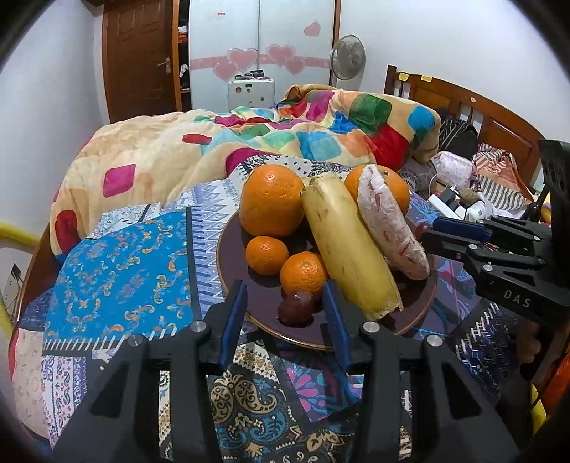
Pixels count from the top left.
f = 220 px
Q: If I'm looking through this camera, how far away is the pinkish pomelo segment near (390,228)?
(A) 18.5 cm (B) 11.8 cm
A: (B) 11.8 cm
Q: Where along the depth axis is the yellow rind slice near (347,246), counting from the camera?
(A) 12.6 cm (B) 21.6 cm (C) 37.0 cm (D) 7.4 cm
A: (A) 12.6 cm
Q: Could you figure out which of the small dark red fruit near (296,308) and the patchwork bedspread near (121,256) is farther away?
(A) the patchwork bedspread (B) the small dark red fruit
A: (A) the patchwork bedspread
Q: Work out how far the fan near (347,57) is from the camera's viewpoint.
(A) 75.1 cm (B) 127.9 cm
A: (B) 127.9 cm
Q: Does the dark purple plate near (228,264) or the bunched colourful blanket near (321,142) sit farther from the camera?
(A) the dark purple plate (B) the bunched colourful blanket
A: (B) the bunched colourful blanket
Q: So which is further, point (220,277) or point (246,301)?
(A) point (220,277) (B) point (246,301)
A: (A) point (220,277)
